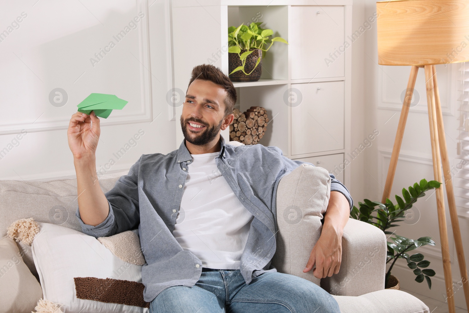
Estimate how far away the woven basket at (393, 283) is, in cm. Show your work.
Opposite edges: (391, 274), (391, 289)
Physical size ~ 7.8 cm
Size in pixels = 289 - 274 = 15 px
Focal length ~ 440 px
Distance = focal length * physical size / size in pixels = 440 * 7.8 / 15 = 228.8 cm
